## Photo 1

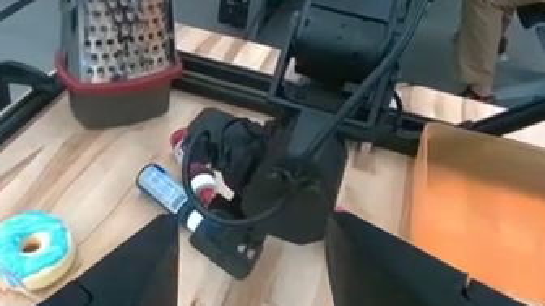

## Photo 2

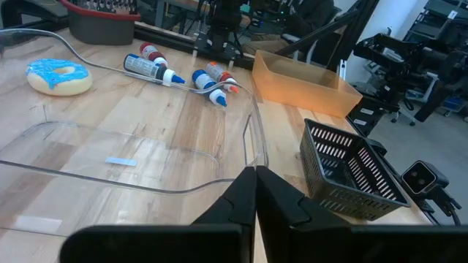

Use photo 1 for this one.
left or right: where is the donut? Left.
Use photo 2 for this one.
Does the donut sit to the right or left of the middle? Left.
